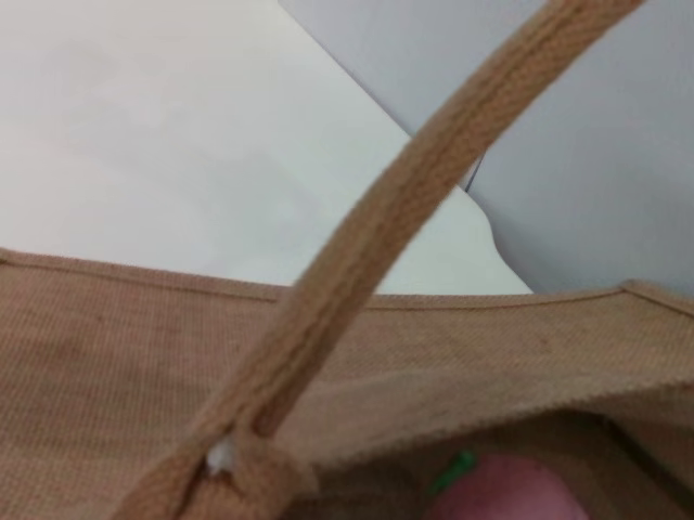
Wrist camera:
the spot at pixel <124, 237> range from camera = 40 cm.
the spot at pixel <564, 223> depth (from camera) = 46 cm.
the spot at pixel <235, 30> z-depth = 63 cm.
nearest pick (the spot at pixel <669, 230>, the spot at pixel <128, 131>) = The spot at pixel <669, 230>.
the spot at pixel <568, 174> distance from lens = 45 cm.
